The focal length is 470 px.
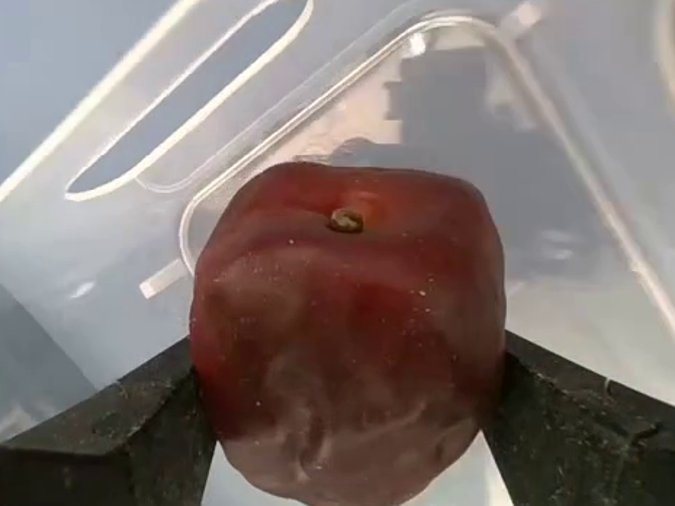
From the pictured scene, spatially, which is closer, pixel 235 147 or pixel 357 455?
pixel 357 455

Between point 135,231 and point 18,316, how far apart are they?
0.063 meters

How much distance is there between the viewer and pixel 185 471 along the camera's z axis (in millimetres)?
70

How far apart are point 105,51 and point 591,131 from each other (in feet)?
0.463

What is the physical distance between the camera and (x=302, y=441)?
0.079 meters

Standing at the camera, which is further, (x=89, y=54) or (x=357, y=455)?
(x=89, y=54)

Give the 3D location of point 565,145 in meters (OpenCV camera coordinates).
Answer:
(0.060, -0.028, 0.127)

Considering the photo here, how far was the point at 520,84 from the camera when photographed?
0.124 metres

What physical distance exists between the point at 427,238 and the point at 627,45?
86 millimetres

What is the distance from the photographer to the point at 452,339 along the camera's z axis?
0.071 meters

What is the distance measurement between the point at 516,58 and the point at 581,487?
3.93 inches

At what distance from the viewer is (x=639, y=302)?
0.136 meters

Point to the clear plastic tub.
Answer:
(35, 284)

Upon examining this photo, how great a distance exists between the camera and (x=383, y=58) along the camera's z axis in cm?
12.8

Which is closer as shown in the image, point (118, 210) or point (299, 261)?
point (299, 261)

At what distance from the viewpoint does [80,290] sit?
17.1 centimetres

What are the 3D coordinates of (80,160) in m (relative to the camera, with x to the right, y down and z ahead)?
(-0.087, -0.031, 0.154)

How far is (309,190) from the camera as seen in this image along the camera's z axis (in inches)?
3.22
